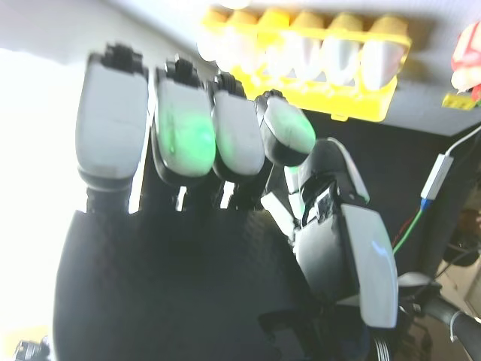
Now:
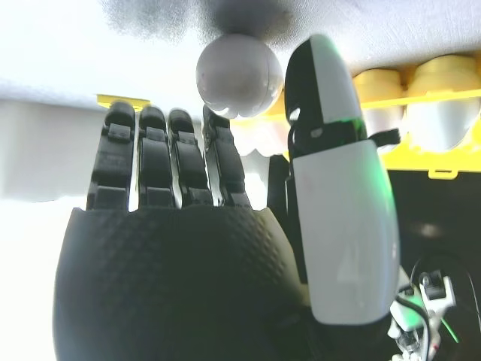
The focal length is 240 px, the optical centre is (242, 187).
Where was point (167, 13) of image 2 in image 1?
out of view
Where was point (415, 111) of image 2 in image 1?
[327, 45]
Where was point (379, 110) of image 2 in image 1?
[308, 39]
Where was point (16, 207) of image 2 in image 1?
out of view
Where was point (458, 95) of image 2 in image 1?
[349, 36]
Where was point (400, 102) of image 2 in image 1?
[320, 36]
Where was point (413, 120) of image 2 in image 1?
[326, 53]
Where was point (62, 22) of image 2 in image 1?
out of view
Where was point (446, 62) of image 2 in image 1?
[348, 18]
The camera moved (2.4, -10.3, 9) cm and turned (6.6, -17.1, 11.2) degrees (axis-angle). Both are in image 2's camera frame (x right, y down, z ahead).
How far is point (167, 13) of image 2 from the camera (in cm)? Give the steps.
Match in image 1: out of view, so can't triangulate
Depth ~ 11.2 cm
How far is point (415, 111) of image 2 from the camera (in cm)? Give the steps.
Match in image 1: (327, 45)
Lens distortion: too large to triangulate
Depth ~ 15.7 cm
